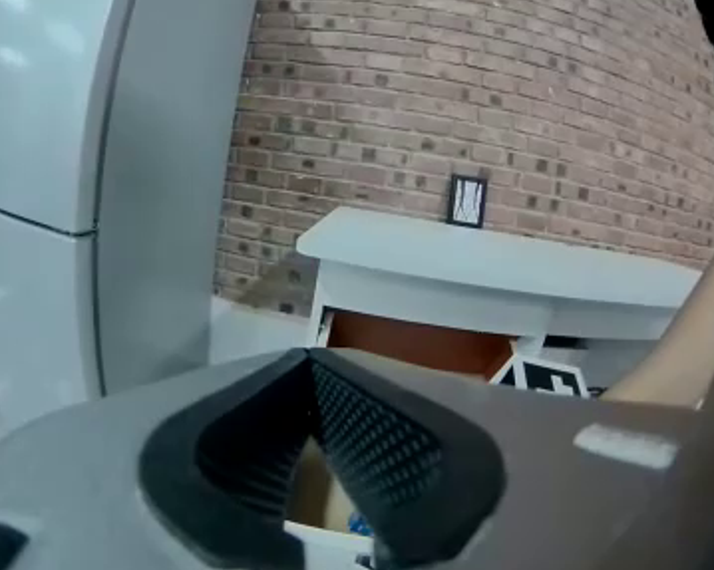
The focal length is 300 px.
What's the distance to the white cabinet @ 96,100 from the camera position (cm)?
25.8 centimetres
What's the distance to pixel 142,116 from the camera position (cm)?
37.1 centimetres
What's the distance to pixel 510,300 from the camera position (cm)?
39.3 centimetres
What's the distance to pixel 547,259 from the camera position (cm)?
55.8 centimetres
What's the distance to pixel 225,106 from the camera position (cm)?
65.2 centimetres
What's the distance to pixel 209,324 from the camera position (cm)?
96.4 centimetres
